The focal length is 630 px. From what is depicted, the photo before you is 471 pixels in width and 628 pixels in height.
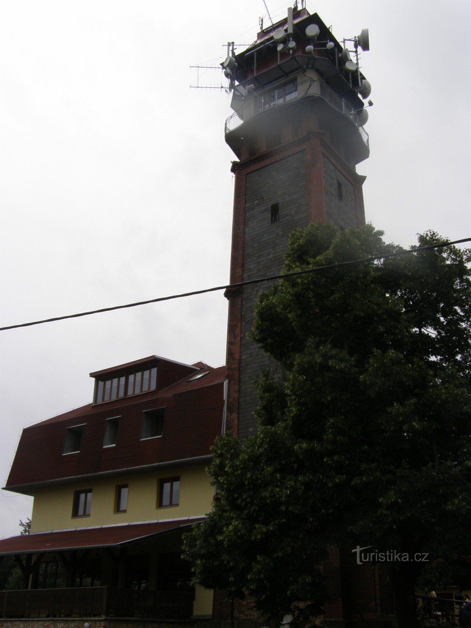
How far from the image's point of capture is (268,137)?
110 feet

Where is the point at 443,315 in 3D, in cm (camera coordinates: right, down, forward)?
(589, 4, 1795)

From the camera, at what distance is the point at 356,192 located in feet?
111

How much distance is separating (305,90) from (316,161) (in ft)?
16.4

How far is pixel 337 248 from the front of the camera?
18.0m

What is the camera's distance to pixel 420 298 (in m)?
18.1

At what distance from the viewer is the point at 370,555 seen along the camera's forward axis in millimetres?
16125

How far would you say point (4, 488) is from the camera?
33531mm

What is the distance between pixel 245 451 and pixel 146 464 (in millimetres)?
11727

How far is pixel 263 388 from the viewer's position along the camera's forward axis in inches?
755

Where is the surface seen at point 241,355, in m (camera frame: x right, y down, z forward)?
(0.29, 1.83, 28.00)

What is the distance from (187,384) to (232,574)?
16330mm

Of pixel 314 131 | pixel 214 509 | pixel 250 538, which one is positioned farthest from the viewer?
pixel 314 131

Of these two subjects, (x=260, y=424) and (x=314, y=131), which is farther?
(x=314, y=131)

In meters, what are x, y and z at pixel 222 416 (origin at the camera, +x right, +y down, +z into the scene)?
(-0.56, 4.38, 27.02)

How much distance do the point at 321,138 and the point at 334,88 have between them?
563 centimetres

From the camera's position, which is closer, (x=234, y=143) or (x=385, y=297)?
(x=385, y=297)

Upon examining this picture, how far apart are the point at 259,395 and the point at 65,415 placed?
2008 centimetres

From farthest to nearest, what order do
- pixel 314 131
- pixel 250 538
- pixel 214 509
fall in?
pixel 314 131, pixel 214 509, pixel 250 538

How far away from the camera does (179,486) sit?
2805 centimetres

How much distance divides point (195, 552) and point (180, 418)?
10.7 metres

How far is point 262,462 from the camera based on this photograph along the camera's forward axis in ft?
57.4

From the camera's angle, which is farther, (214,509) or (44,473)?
(44,473)
